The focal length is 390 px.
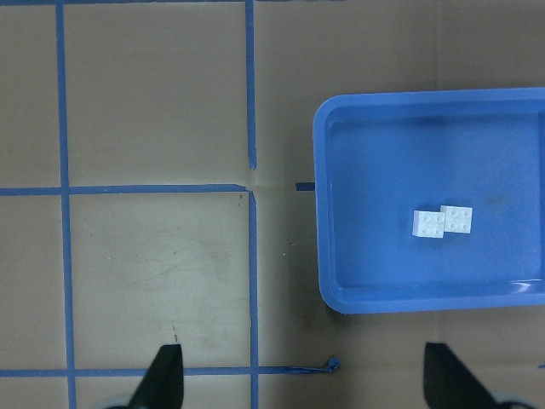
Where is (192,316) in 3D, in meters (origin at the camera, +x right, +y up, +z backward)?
(-0.111, -0.148, -0.518)

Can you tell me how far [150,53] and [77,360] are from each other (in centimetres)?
41.5

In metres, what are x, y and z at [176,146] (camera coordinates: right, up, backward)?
(-0.129, 0.075, -0.511)

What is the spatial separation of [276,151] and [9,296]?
401mm

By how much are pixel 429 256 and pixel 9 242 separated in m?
0.550

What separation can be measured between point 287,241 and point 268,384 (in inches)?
7.55

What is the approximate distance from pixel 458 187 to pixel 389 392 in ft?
0.932

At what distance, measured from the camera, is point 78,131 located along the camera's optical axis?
0.510 m

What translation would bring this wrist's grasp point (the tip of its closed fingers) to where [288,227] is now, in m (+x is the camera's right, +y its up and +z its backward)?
(0.004, 0.028, -0.354)

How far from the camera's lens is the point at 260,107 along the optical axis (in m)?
0.509

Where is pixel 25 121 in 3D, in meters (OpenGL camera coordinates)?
(-0.325, 0.107, -0.510)

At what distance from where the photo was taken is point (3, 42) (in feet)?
1.660

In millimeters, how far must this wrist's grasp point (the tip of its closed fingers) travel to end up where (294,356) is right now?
387

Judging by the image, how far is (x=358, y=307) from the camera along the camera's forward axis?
1.601 feet

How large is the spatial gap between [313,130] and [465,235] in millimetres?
242

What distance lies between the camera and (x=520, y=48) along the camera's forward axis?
1.656 feet

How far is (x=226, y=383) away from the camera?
0.522 meters

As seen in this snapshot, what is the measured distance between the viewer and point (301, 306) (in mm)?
518

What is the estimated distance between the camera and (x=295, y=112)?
50.9 centimetres

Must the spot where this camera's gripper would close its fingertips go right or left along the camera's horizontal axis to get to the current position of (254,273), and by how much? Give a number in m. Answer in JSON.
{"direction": "left", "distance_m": 0.041}

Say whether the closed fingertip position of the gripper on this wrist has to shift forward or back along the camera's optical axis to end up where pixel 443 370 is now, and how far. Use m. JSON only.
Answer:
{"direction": "back", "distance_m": 0.032}

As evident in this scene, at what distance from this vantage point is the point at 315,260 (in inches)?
20.29
